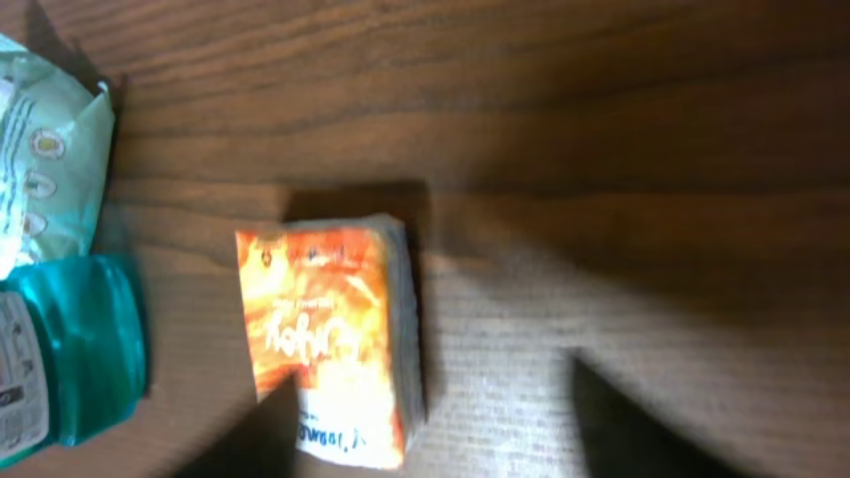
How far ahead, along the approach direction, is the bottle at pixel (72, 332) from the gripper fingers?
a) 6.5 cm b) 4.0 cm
a) 6.5 cm
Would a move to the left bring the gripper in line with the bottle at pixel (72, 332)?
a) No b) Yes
b) Yes
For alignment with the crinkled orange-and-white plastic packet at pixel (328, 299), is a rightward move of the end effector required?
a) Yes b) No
b) No
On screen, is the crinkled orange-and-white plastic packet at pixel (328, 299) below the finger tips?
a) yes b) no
b) no
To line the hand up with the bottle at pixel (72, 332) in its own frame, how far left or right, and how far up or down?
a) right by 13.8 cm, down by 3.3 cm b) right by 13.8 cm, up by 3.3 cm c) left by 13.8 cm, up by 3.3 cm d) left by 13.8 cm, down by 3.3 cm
d) left by 13.8 cm, down by 3.3 cm
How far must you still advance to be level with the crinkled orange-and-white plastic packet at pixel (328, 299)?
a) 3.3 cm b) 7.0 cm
a) 3.3 cm
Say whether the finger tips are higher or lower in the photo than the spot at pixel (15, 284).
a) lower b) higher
a) lower
